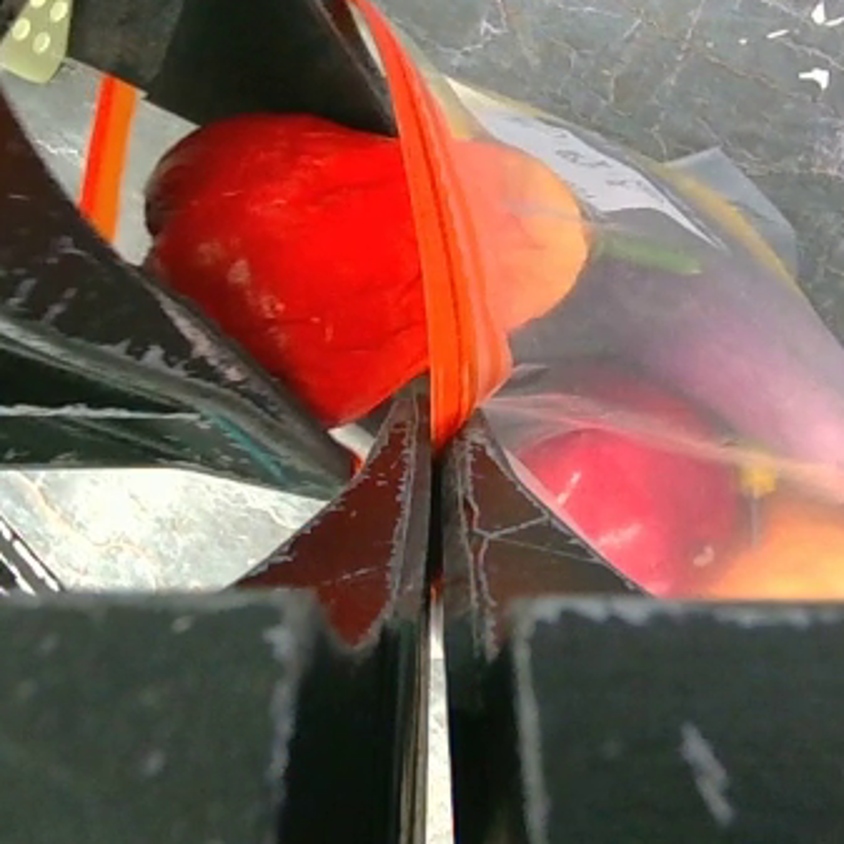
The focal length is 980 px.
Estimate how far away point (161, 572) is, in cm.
38.8
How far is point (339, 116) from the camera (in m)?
0.18
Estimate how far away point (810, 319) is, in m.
0.36
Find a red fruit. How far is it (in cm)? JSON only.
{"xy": [289, 254], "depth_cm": 15.9}
